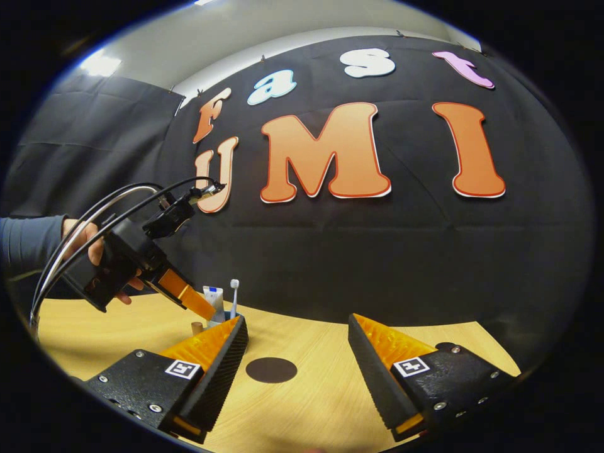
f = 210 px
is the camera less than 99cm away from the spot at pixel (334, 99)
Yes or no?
yes
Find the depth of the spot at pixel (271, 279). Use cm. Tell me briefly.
Around 57.0cm.
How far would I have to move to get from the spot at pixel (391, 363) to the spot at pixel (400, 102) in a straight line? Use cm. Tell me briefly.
57.7cm or so.
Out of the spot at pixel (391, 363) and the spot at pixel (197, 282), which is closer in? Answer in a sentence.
The spot at pixel (391, 363) sits closer.
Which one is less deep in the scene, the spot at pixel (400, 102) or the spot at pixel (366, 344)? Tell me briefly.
The spot at pixel (366, 344), I think.
